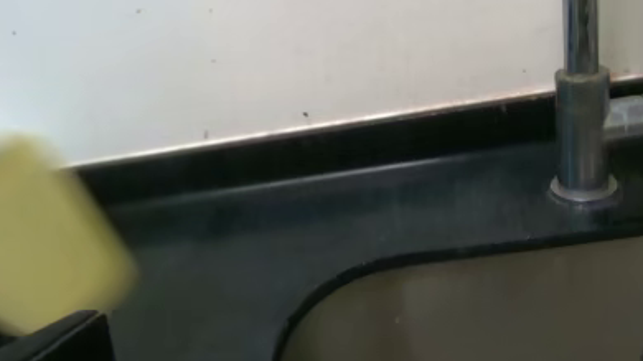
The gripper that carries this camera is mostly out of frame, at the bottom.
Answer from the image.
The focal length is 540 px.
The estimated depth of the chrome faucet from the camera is 0.391 m.
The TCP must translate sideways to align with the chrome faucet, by 0.157 m right.
